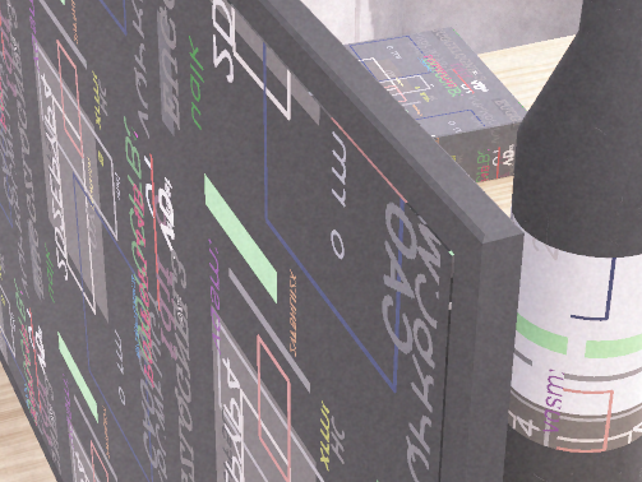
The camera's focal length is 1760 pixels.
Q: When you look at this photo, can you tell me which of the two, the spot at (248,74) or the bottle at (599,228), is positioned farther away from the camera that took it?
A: bottle at (599,228)
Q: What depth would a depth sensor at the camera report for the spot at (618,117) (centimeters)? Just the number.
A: 72.9
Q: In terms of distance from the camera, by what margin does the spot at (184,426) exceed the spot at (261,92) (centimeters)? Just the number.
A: 12.5
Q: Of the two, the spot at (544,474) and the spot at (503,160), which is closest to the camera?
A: spot at (544,474)
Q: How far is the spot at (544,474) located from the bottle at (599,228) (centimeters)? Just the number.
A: 14.3
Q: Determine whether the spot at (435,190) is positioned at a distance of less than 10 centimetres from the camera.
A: No.
